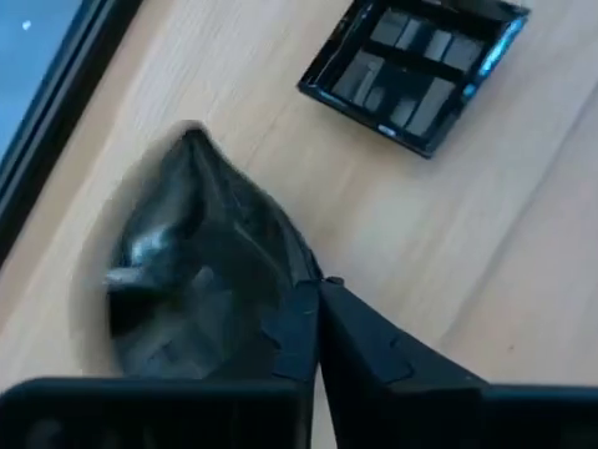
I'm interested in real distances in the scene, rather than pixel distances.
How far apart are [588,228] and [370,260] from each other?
3.72 inches

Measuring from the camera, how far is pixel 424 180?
204mm

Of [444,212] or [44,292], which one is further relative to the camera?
[44,292]

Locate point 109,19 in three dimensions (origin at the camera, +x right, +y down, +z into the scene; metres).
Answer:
(-0.134, -0.145, 0.273)

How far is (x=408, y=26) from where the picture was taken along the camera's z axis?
0.188 meters

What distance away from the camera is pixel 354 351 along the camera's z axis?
6.7 cm

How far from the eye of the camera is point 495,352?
18.2 cm

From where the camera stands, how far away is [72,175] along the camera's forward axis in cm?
25.7

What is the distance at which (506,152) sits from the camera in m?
0.201

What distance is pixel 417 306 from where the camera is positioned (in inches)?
7.57

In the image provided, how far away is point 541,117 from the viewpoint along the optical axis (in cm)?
20.1

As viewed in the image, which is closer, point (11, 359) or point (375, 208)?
point (375, 208)

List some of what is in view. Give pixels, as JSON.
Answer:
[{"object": "square dish", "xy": [412, 72]}]

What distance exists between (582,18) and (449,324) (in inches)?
6.29

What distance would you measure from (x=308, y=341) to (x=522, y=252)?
0.514ft

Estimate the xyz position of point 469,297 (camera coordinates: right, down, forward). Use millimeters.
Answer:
(77, 33, 189)

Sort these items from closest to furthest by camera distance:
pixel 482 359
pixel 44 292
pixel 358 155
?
pixel 482 359
pixel 358 155
pixel 44 292

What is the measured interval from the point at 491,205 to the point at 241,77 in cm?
15.0
